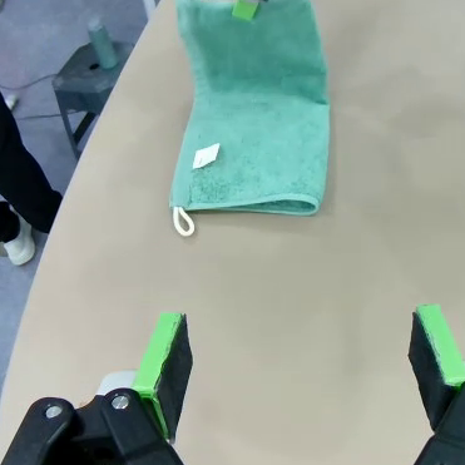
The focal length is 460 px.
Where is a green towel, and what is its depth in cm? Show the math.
Location: (260, 105)
Edges: (194, 100), (327, 100)
Size in the image = 327 − 194 = 133 px
Actual size ≈ 17.1 cm
Distance = focal length × actual size / size in the image = 460 × 17.1 / 133 = 59.1 cm
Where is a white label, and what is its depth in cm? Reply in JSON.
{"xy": [204, 156], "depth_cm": 52.1}
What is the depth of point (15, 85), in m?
2.00
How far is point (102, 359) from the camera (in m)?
0.39
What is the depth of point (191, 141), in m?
0.54
